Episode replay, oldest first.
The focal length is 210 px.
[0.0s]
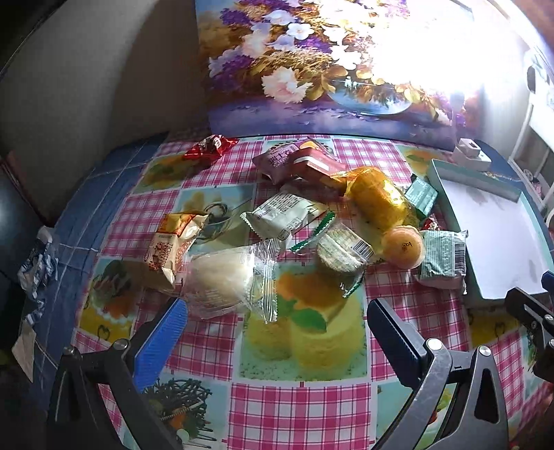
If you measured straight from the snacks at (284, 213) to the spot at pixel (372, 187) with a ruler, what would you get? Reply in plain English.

The actual distance between the snacks at (284, 213) and the spot at pixel (372, 187) is close to 10.4 cm.

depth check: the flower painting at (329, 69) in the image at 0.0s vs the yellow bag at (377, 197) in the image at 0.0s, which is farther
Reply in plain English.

Depth comparison of the flower painting at (329, 69) in the image at 0.0s and the yellow bag at (377, 197) in the image at 0.0s: the farther is the flower painting.

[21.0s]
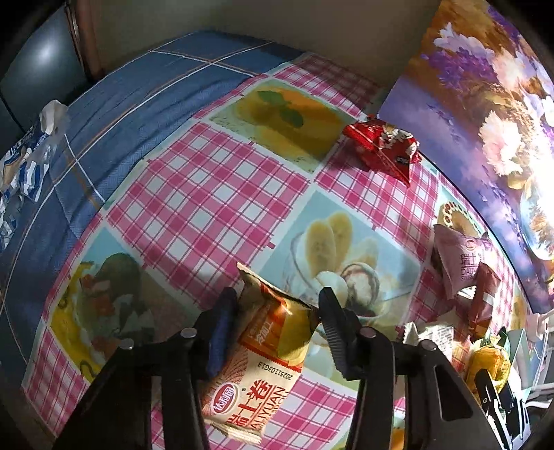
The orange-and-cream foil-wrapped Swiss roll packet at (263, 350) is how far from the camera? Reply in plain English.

Along the camera's viewing axis, the orange-and-cream foil-wrapped Swiss roll packet at (263, 350) is 8.5 cm out.

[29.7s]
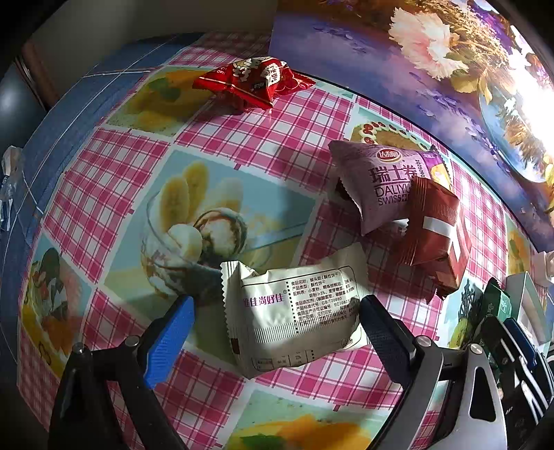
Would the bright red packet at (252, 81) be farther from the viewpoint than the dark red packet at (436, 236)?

Yes

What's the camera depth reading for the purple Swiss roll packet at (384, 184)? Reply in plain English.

The depth of the purple Swiss roll packet at (384, 184) is 11.1 cm.

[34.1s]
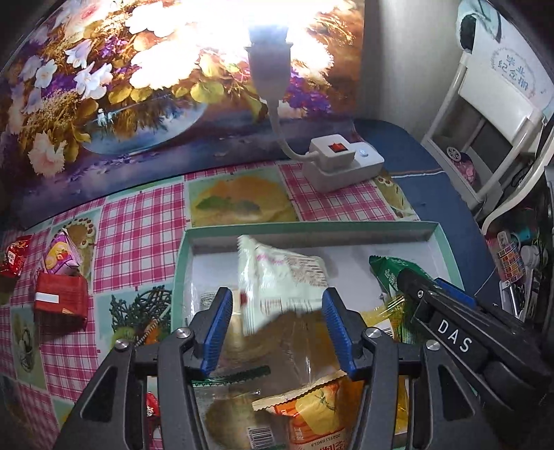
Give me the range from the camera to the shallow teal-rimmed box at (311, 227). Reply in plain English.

By my estimate, the shallow teal-rimmed box at (311, 227) is 19.8 cm from the camera.

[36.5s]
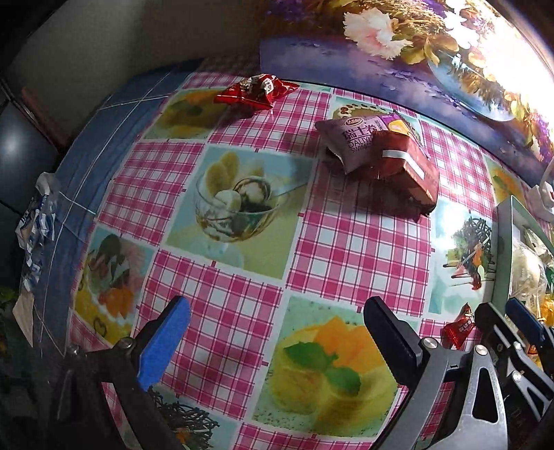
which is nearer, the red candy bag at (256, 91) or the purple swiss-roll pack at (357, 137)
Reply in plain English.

Comparing how far the red candy bag at (256, 91) and the purple swiss-roll pack at (357, 137) are from the camera, the nearer is the purple swiss-roll pack.

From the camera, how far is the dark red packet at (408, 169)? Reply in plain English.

In this image, the depth of the dark red packet at (408, 169) is roughly 13.7 cm.

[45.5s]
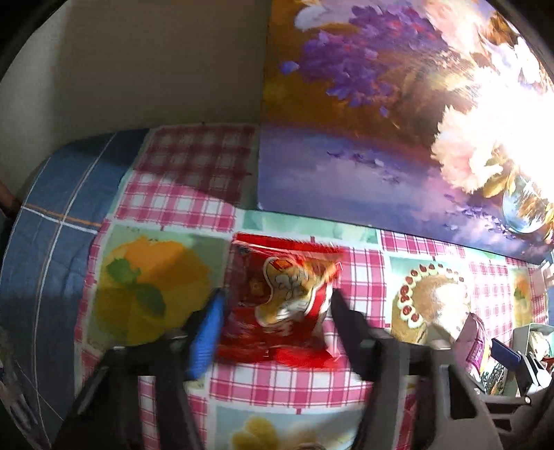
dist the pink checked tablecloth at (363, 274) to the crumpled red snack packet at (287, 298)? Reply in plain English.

Measured in 3D, the distance from the pink checked tablecloth at (363, 274) to the crumpled red snack packet at (287, 298) is 8.0 cm.

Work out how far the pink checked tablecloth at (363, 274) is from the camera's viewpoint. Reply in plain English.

Along the camera's viewing axis, the pink checked tablecloth at (363, 274) is 15.2 cm out.

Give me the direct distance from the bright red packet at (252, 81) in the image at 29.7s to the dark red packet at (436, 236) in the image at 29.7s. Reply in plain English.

Measured in 3D, the distance from the bright red packet at (252, 81) in the image at 29.7s to the dark red packet at (436, 236) in the image at 29.7s is 15.4 cm.

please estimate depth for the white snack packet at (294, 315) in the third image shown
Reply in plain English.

The depth of the white snack packet at (294, 315) in the third image shown is 9.6 cm.

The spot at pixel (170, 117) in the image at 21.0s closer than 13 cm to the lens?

No

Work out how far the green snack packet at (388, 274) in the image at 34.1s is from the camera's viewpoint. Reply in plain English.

The green snack packet at (388, 274) in the image at 34.1s has a depth from the camera of 17.5 cm.

